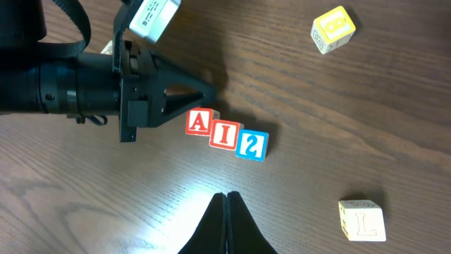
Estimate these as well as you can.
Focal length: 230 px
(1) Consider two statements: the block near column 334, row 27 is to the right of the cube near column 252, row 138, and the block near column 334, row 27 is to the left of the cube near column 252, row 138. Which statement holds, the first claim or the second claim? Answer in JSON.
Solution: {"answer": "the first claim"}
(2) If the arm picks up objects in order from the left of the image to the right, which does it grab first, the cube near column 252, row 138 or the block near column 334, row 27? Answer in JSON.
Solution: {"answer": "the cube"}
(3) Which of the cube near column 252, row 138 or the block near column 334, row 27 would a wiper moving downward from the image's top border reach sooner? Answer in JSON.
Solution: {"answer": "the block"}
